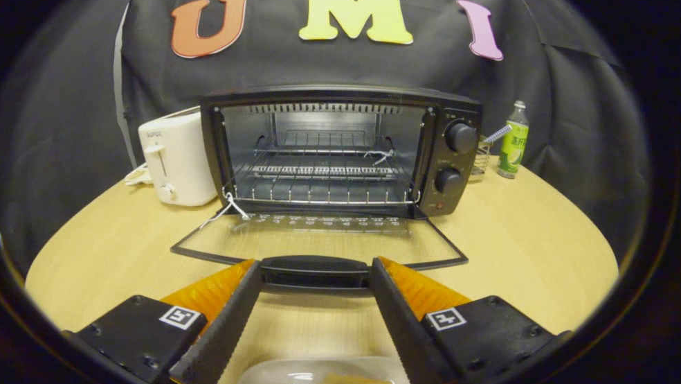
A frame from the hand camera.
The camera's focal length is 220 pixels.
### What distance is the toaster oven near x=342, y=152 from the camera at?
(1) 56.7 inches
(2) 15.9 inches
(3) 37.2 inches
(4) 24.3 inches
2

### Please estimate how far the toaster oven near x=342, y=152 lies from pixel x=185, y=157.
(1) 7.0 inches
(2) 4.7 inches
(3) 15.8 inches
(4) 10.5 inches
4

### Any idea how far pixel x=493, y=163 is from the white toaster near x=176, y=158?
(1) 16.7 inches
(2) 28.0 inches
2

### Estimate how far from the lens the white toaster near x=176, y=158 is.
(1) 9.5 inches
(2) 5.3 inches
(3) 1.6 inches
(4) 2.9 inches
1

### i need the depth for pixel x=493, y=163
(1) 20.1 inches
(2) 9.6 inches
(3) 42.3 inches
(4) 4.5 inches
1

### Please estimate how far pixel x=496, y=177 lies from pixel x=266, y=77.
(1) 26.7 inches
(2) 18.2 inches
1

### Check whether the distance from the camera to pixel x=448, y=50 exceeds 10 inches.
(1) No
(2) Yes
2

